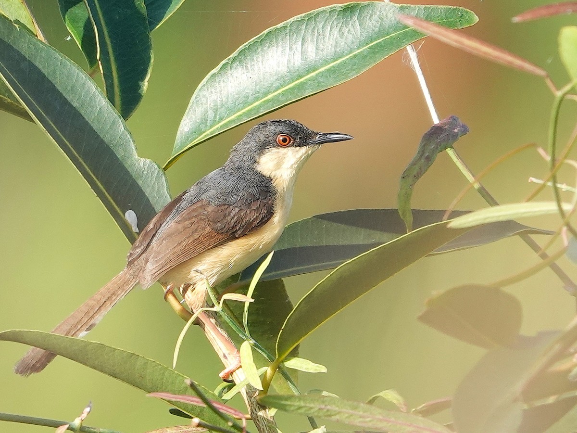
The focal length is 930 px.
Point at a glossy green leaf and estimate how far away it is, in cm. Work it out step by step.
Pixel: (360, 239)
Opposite edges: (242, 271), (549, 232)
Apparent span = √((549 − 242)² + (271 − 232)²) = 309 px
Real span ≈ 8.1 cm
Distance = focal length × real span ÷ apparent span = 930 × 8.1 ÷ 309 = 24.4 cm
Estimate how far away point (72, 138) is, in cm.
24.0
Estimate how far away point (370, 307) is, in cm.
42.9
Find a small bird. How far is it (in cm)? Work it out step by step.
Pixel: (208, 226)
Opposite edges: (21, 374), (344, 133)
Apparent span = √((344 − 21)² + (374 − 133)²) = 403 px
Real span ≈ 13.2 cm
Distance = focal length × real span ÷ apparent span = 930 × 13.2 ÷ 403 = 30.5 cm
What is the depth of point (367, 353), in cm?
40.3
